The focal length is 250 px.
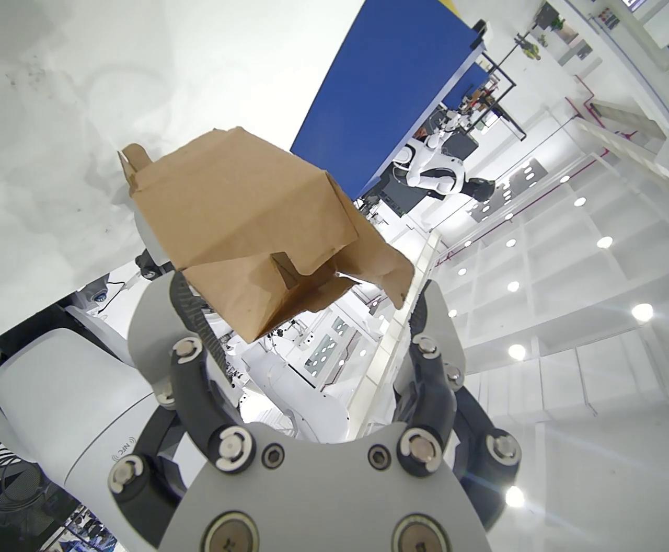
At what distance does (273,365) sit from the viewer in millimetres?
580

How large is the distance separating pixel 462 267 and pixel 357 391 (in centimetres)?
508.5

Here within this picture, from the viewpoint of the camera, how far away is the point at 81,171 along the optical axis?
0.716 feet

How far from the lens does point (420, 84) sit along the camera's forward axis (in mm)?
676

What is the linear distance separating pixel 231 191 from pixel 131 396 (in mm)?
452

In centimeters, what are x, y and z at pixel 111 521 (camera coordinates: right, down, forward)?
(-32.0, 35.7, 32.8)

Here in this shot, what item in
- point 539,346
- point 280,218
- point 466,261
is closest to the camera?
point 280,218

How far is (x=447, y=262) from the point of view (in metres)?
8.73

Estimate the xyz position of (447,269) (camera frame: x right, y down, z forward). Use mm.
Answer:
(4126, -425, 8437)

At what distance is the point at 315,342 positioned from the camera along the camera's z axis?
8.52 m

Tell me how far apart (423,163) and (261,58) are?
1.94 meters

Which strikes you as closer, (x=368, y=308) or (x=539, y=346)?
(x=539, y=346)

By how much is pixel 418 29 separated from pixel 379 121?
0.779 ft

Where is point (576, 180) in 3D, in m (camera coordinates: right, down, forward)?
(6.603, -2.685, 6.092)

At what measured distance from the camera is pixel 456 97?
2089mm

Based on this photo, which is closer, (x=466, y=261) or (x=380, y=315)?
(x=466, y=261)

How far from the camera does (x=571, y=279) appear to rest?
4.83 m

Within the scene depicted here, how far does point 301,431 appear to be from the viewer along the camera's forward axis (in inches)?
20.71

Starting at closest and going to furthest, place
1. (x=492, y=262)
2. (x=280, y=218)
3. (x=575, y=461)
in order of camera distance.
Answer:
1. (x=280, y=218)
2. (x=575, y=461)
3. (x=492, y=262)

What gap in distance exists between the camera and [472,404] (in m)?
0.08

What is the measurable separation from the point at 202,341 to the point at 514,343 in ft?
22.31

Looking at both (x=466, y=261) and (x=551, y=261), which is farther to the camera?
(x=466, y=261)

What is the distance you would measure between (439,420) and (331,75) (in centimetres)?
97.6
